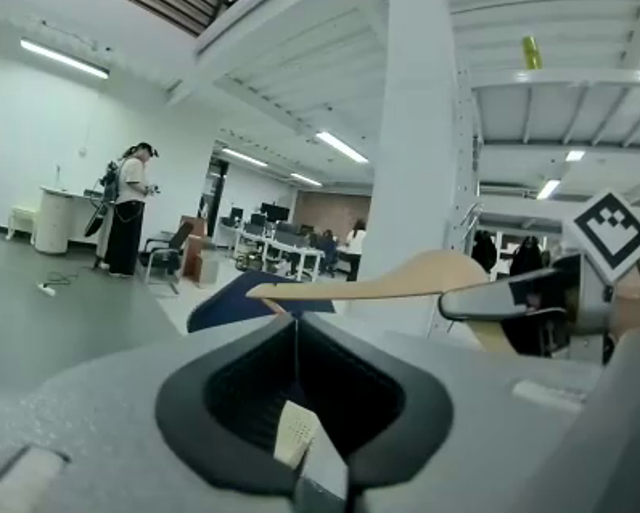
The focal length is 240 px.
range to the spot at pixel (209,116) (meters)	3.414
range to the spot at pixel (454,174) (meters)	0.673
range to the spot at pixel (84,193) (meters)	2.178
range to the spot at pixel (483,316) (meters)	0.185
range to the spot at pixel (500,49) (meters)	1.271
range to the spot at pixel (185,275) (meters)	3.778
